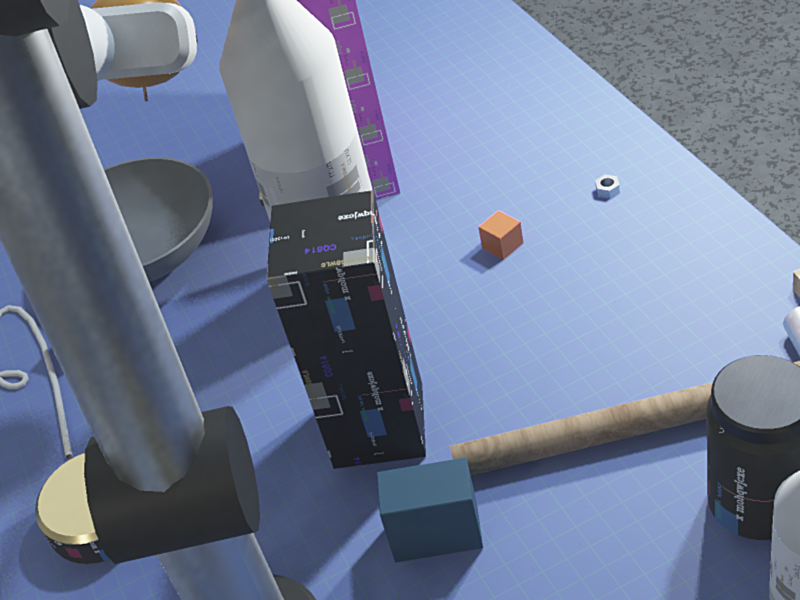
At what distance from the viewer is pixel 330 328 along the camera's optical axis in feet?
2.73

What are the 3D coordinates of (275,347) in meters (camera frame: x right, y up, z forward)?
(-0.104, -0.040, 1.042)

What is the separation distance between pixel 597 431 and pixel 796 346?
166 millimetres

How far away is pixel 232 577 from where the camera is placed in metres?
0.73

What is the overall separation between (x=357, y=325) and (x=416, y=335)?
7.74 inches

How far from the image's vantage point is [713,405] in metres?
0.78

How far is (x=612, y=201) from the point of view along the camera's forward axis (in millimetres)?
1094

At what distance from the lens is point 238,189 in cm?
120.1

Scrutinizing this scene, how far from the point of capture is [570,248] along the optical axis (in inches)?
41.83

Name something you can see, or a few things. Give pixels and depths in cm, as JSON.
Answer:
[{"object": "nut", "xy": [604, 187], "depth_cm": 109.4}, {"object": "jar", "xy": [752, 441], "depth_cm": 76.1}]

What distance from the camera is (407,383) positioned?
879mm

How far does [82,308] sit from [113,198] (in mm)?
54

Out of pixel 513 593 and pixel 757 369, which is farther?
pixel 513 593

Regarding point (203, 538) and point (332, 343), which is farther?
point (332, 343)

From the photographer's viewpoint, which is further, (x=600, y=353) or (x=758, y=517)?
(x=600, y=353)

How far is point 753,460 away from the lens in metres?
0.77

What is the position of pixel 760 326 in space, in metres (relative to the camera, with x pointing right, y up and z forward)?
(0.278, -0.020, 0.965)

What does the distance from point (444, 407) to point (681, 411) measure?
0.18m
